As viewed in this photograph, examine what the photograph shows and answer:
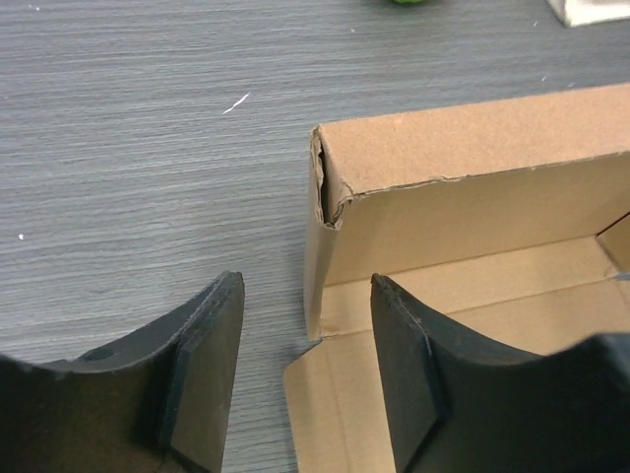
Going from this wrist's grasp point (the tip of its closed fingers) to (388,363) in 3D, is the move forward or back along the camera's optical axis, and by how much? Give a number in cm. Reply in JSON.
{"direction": "back", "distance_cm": 2.9}

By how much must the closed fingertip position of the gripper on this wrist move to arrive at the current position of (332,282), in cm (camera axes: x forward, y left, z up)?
(7.7, -1.3, -0.7)

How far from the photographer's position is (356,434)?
0.20m

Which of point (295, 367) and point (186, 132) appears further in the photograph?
point (186, 132)

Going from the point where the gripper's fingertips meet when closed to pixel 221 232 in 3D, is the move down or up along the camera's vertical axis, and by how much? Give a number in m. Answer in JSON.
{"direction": "up", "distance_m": 0.022}

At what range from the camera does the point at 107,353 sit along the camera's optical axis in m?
0.07

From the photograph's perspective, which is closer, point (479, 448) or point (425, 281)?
point (479, 448)

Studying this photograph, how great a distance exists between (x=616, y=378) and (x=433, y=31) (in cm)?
33.1

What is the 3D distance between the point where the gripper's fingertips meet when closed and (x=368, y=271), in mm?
78

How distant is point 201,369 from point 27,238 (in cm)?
20.0

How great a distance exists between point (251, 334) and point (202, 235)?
68 mm

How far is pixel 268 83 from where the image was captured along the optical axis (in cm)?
27.9

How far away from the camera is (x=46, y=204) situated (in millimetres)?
237

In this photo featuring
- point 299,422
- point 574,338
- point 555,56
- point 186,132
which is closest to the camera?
point 299,422

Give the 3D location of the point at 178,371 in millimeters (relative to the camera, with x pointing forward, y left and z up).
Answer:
(79, 28, -27)

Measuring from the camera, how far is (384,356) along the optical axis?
12.6 cm

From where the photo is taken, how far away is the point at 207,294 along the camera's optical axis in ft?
0.40

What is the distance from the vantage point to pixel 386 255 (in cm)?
19.9

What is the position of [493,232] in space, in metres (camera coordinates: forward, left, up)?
(0.201, -0.093, 0.003)

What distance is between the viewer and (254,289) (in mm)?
227

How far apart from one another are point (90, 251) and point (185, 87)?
0.13m

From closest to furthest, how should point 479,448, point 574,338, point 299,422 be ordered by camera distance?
point 479,448, point 299,422, point 574,338

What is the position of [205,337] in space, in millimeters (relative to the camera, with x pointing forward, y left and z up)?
(96, 28, -25)

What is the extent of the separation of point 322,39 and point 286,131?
0.292 feet

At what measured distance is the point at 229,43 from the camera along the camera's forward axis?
29.0 centimetres

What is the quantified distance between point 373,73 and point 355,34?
1.55 inches
